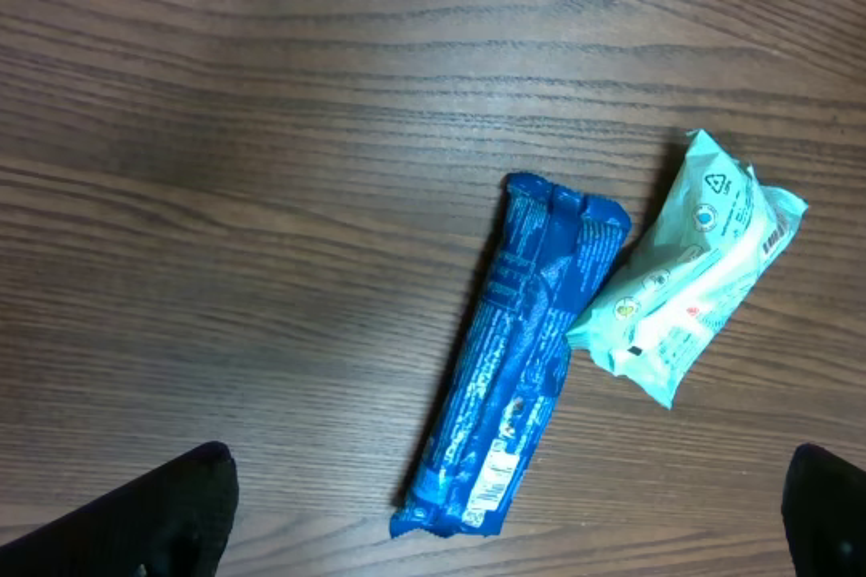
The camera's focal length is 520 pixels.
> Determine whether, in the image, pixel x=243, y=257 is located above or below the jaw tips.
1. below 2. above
2. above
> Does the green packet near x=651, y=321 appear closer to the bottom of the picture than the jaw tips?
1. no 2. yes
1. no
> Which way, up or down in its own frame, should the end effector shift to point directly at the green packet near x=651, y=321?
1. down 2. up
1. down
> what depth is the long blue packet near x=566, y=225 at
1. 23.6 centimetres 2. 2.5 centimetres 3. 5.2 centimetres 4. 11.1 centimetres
1. 23.6 centimetres
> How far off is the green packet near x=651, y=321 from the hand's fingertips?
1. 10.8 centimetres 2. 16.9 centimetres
2. 16.9 centimetres
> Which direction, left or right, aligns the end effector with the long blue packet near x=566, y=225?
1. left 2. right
2. right
